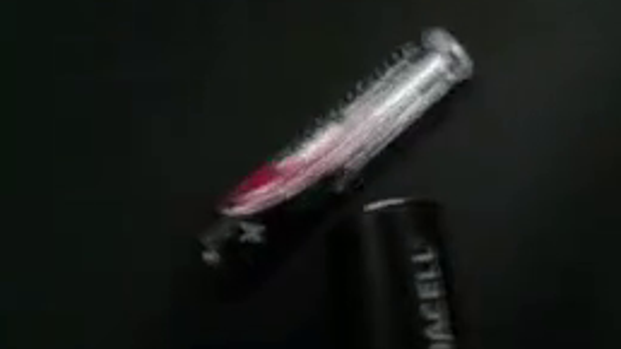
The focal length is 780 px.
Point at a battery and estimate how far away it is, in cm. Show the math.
Pixel: (292, 193)
Edge pixels: (208, 268), (454, 41)
Size in the image = sqrt((454 - 208)^2 + (268 - 41)^2) = 335 px
Actual size: about 4.4 cm
Depth = focal length * actual size / size in the image = 780 * 4.4 / 335 = 10.2 cm
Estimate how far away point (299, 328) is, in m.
0.107
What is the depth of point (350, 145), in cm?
10.1
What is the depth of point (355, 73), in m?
0.109
